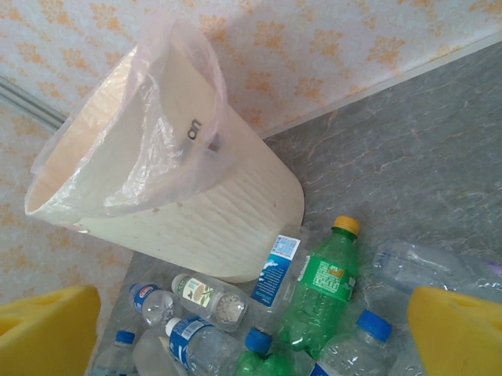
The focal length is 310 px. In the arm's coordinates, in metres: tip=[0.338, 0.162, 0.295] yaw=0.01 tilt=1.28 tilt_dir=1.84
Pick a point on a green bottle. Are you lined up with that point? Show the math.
Green bottle: at (325, 286)
Where the gripper would land if lowered vertically: below the image
Error right in the image: about -0.087 m
Error up in the image: about 0.102 m
Image right, in the arm's axes = (cos(yaw), sin(yaw)) = (cos(0.01), sin(0.01)) = (1.000, 0.010)
Image up, in the arm's axes = (-sin(yaw), cos(yaw)) = (-0.010, 1.000)
Move = error right * image right + error up * image up = -0.087 * (1.000, 0.010) + 0.102 * (-0.010, 1.000) = (-0.088, 0.101) m
New position = tip + move = (0.338, 0.162) + (-0.088, 0.101) = (0.250, 0.263) m
Distance to move = sqrt((-0.088)^2 + 0.101^2) = 0.134 m
Lined up (within 0.02 m)? 0.134 >= 0.02, so no
